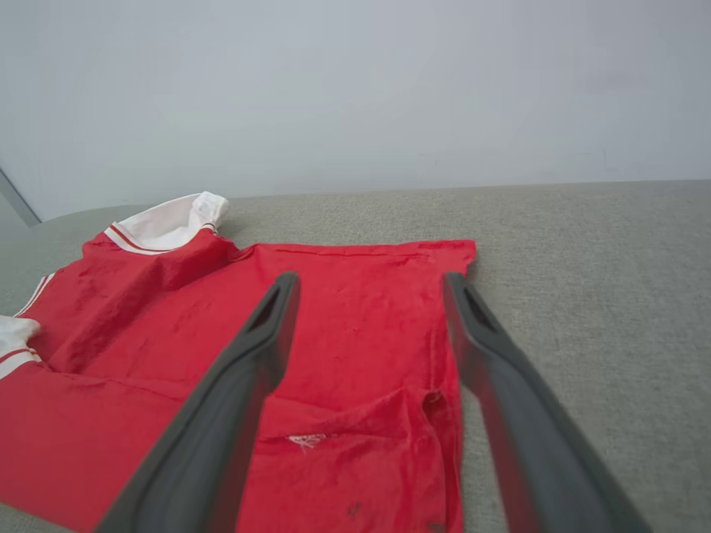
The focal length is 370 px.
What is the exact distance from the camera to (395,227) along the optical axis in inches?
13.87

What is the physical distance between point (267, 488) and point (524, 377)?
160 mm

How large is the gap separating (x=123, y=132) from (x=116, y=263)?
0.475 meters

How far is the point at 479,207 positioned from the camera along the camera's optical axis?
0.361m

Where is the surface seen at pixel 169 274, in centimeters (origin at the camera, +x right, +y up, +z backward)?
(-16.3, -0.7, -32.0)

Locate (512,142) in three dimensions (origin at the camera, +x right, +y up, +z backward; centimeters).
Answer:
(23.3, 18.4, -52.2)

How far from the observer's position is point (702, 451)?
15.5cm

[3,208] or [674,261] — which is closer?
[674,261]

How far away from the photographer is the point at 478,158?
0.550m

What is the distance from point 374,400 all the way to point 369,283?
10.1 centimetres

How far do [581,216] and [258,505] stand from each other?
1.077 ft

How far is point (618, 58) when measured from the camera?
426mm

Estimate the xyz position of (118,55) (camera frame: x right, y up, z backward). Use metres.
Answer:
(-0.405, 0.362, -0.611)

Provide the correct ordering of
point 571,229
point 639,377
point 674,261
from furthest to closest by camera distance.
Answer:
point 571,229 → point 674,261 → point 639,377

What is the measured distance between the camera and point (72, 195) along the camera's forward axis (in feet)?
2.875

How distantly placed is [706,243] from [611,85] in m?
0.296

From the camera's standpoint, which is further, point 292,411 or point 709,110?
point 709,110

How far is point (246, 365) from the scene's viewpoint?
7.7cm

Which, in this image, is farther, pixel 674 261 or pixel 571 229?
pixel 571 229

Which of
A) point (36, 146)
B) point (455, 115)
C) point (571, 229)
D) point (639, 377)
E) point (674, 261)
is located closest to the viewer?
point (639, 377)

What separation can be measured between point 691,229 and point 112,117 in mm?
889

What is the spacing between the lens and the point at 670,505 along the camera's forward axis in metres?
0.143

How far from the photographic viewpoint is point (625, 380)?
0.612 ft
